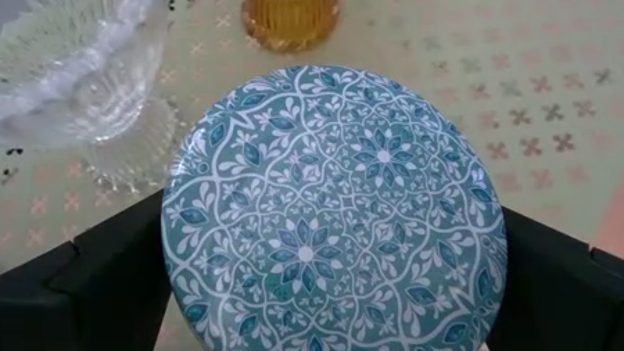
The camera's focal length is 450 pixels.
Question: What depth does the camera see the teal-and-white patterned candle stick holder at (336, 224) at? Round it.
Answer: About 0.07 m.

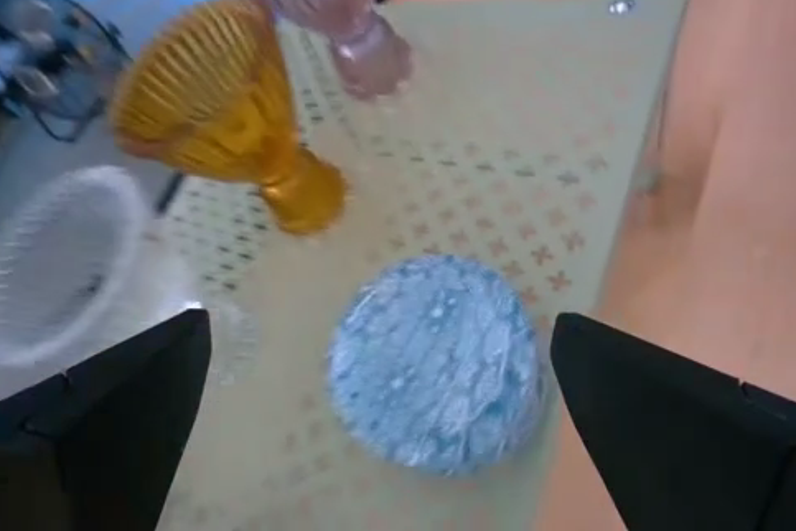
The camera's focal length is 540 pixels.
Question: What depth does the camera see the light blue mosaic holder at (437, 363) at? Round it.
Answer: About 0.15 m.

